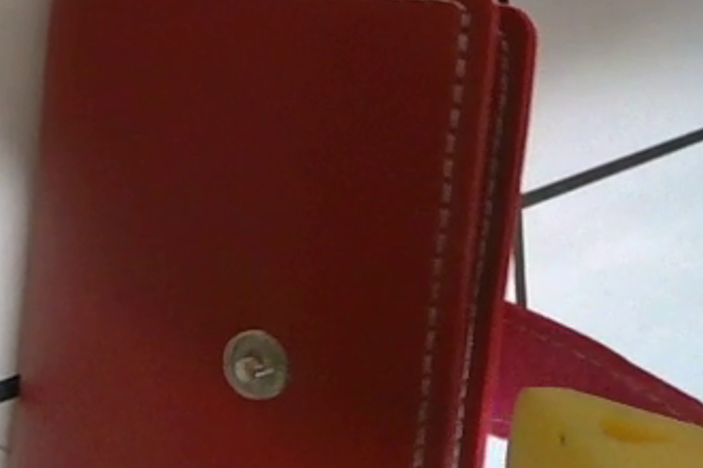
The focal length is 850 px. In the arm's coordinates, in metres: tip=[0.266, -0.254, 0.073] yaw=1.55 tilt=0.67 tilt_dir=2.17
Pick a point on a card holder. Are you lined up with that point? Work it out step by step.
Card holder: pixel (246, 328)
Where the gripper would land if lowered vertically: (96, 324)
Error right in the image: about 0.012 m
Error up in the image: about 0.003 m
Image right, in the arm's axes = (cos(yaw), sin(yaw)) = (cos(1.55), sin(1.55)) = (0.021, 1.000)
Image up, in the arm's axes = (-sin(yaw), cos(yaw)) = (-1.000, 0.021)
Move = error right * image right + error up * image up = 0.012 * (0.021, 1.000) + 0.003 * (-1.000, 0.021) = (-0.003, 0.012) m
Target = tip + move = (0.266, -0.254) + (-0.003, 0.012) = (0.263, -0.242) m
Length of the move = sqrt((-0.003)^2 + 0.012^2) = 0.012 m
Lined up (within 0.02 m)? 0.012 < 0.02, so yes
